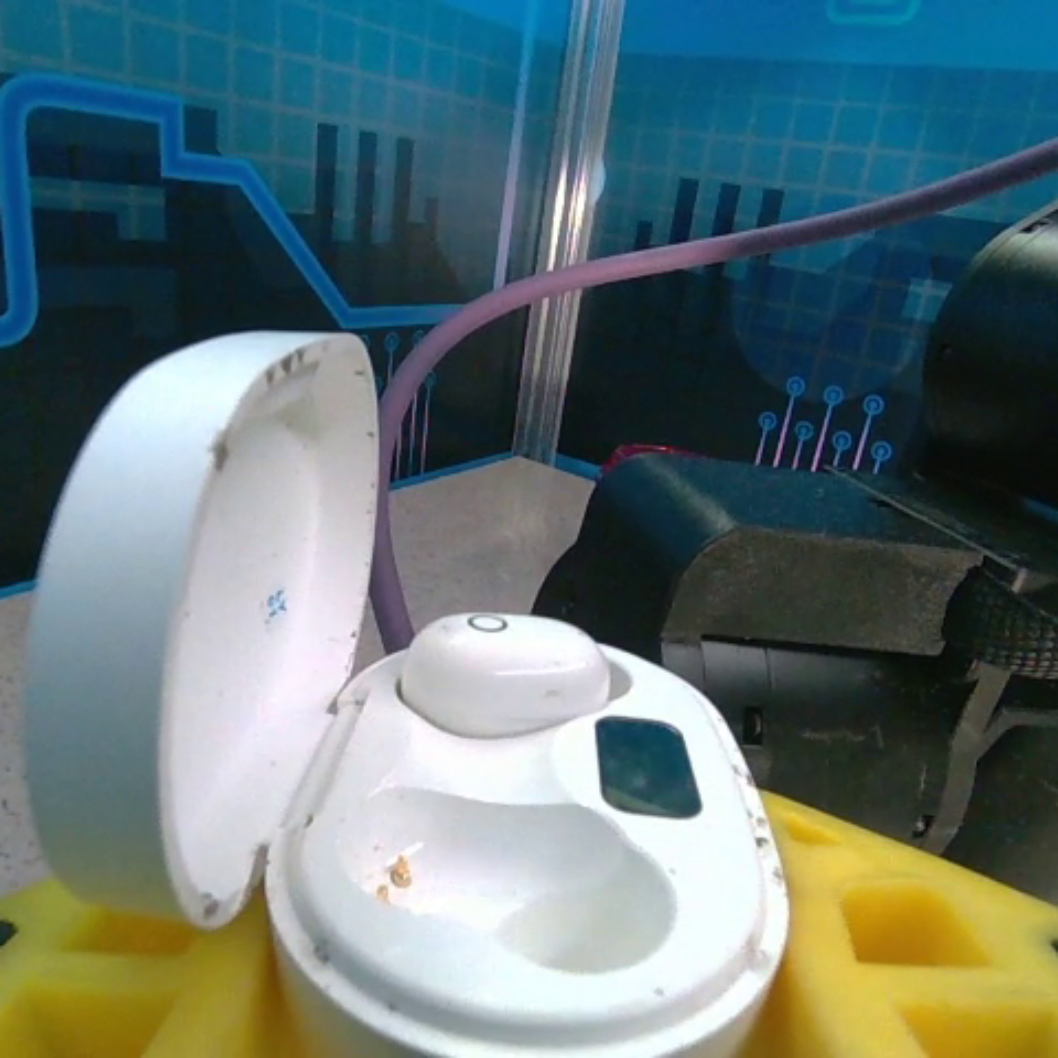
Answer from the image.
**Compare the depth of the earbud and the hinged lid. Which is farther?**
That's the earbud.

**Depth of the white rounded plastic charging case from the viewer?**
Maybe 0.065 metres.

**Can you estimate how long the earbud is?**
Roughly 0.020 metres.

